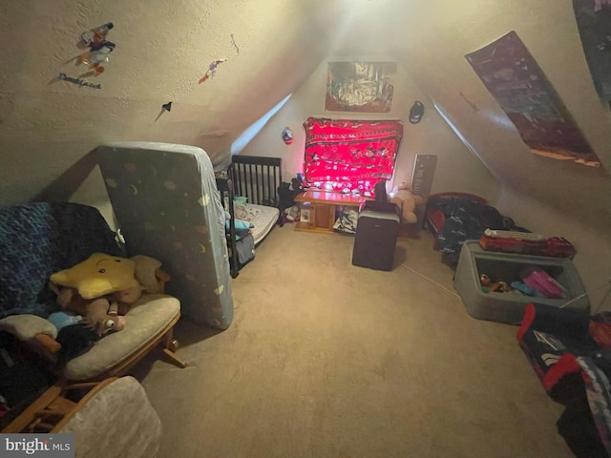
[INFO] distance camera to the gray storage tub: 2.07 metres
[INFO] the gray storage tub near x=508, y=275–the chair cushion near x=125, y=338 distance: 2.11 metres
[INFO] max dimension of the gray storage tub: 0.77 metres
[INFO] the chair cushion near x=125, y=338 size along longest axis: 0.54 metres
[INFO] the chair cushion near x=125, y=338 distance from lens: 1.32 metres
